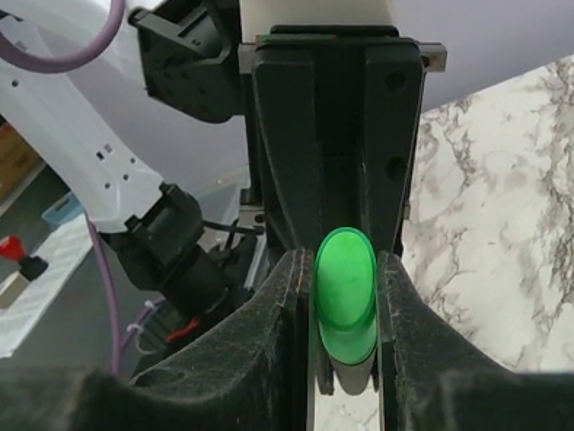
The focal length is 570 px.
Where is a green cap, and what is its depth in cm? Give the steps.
Position in the image: (346, 262)
Edge pixels: (343, 229), (346, 364)
Span in pixels = sqrt((346 - 343)^2 + (364 - 229)^2) = 135 px
Physical span: about 3.2 cm
Depth = focal length * physical span / span in pixels = 570 * 3.2 / 135 = 13.5 cm
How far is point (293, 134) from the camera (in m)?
0.21
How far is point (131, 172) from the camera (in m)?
0.53
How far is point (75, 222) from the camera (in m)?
1.04
